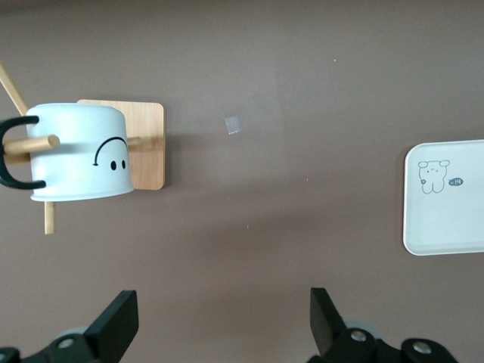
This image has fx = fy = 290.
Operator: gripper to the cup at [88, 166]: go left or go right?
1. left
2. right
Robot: 1
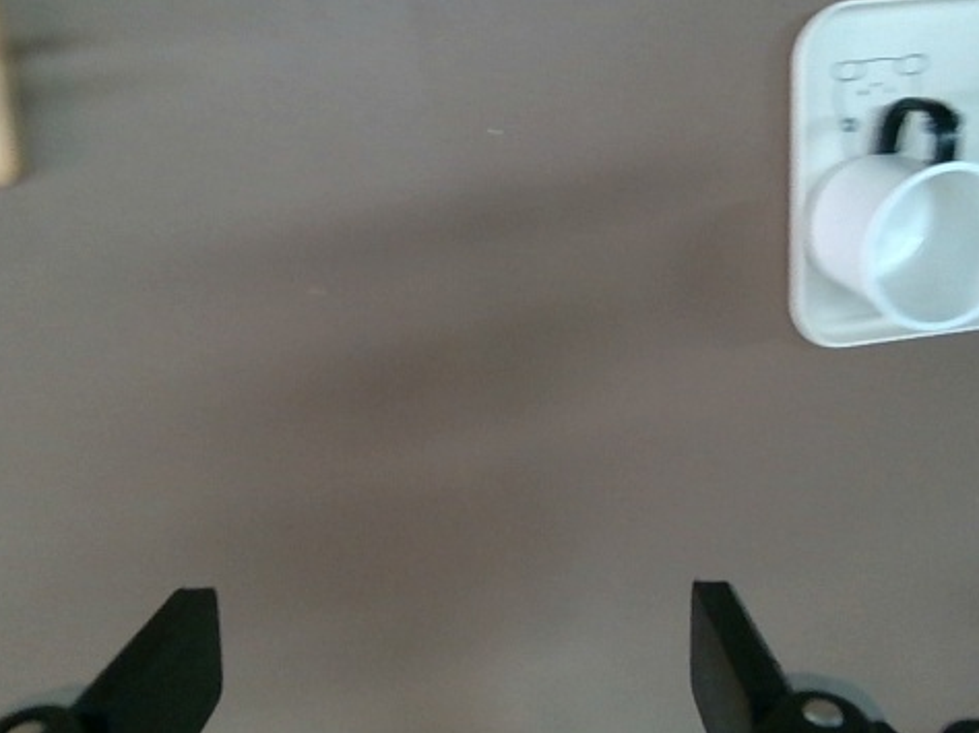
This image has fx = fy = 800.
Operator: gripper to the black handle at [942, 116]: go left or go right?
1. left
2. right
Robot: 2
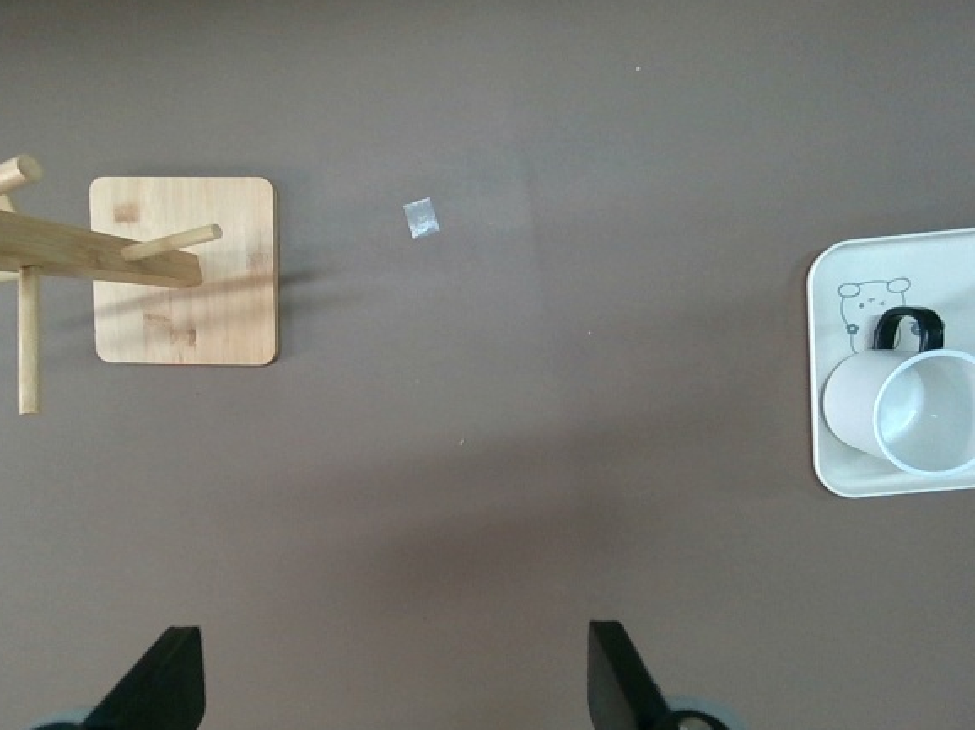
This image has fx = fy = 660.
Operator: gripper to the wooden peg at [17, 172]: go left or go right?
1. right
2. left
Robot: 2
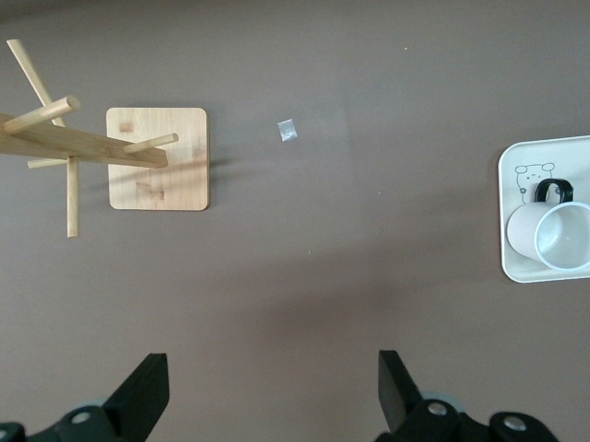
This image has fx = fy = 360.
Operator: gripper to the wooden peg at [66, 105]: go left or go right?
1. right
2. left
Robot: 2
